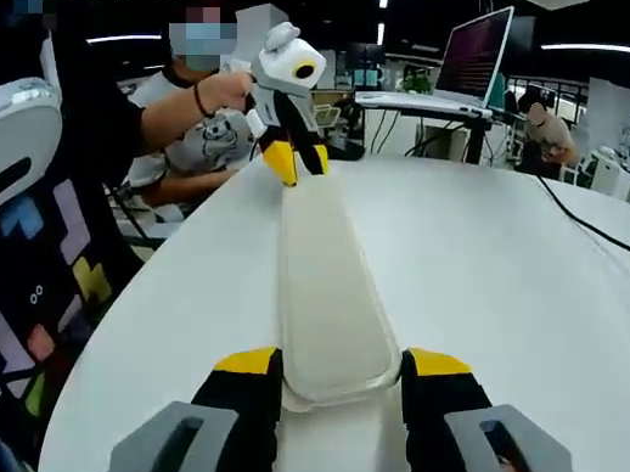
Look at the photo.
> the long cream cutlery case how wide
0.056 m.
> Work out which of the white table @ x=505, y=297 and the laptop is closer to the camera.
The white table.
